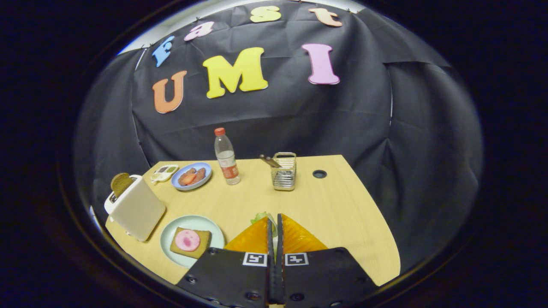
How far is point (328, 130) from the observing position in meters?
0.74

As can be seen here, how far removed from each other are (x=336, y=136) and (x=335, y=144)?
5.2 cm

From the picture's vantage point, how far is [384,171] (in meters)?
0.68

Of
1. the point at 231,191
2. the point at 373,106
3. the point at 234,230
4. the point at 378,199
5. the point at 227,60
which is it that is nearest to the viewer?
the point at 234,230

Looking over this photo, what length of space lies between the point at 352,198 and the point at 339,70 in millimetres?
715

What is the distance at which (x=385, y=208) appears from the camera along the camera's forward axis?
614 mm

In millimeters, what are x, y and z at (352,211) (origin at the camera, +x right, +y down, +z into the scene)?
(211, 177, 323)

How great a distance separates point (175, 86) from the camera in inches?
23.26

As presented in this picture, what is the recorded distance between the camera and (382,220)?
25.2 centimetres

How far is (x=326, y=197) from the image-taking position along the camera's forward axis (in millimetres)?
402

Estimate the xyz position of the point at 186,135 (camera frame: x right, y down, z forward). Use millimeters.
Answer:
(-602, -153, 746)

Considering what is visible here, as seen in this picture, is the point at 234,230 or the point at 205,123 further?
the point at 205,123

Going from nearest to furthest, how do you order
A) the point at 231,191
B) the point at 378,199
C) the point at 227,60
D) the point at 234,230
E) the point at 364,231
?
the point at 364,231, the point at 234,230, the point at 231,191, the point at 227,60, the point at 378,199

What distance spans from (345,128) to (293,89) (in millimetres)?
389

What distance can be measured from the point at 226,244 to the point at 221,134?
0.37 meters

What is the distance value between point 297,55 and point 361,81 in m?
0.40

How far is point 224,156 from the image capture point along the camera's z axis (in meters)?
0.45

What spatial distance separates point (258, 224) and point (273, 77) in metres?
0.74

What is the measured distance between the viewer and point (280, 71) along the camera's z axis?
0.59 metres

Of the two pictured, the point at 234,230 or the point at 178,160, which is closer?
the point at 234,230

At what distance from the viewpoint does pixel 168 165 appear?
0.63 m

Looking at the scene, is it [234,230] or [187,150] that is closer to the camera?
[234,230]

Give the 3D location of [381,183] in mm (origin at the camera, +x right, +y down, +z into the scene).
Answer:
(690, 201, 710)
